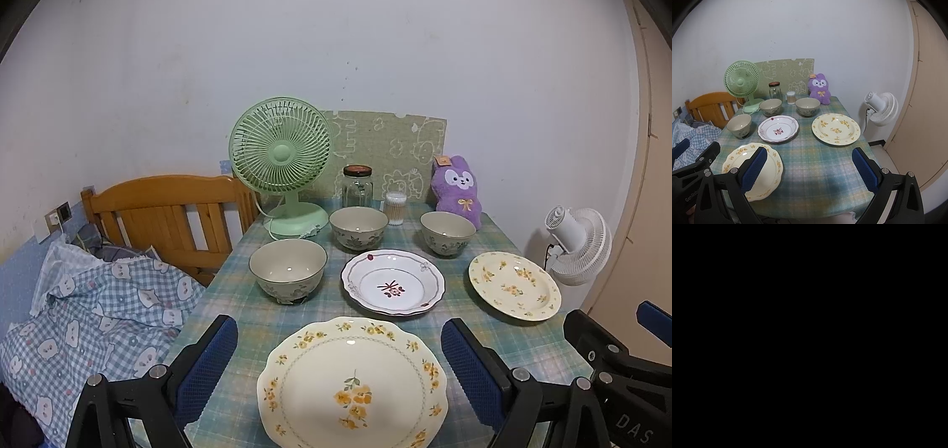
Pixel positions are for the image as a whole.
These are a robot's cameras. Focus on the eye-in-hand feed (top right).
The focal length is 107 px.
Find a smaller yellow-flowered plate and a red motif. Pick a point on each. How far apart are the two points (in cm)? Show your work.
Smaller yellow-flowered plate: pixel (836, 129), depth ≈ 46.4 cm
Red motif: pixel (778, 128), depth ≈ 45.9 cm
Difference across the image ≈ 25.8 cm
Depth difference = 46.4 − 45.9 = 0.5 cm
Distance = √(difference across the image² + depth difference²) = √(25.8² + 0.5²) = 25.8 cm
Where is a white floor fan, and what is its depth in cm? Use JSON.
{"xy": [881, 107], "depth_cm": 65.5}
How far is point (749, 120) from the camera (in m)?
0.415
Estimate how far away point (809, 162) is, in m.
0.327
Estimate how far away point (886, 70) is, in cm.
69.7
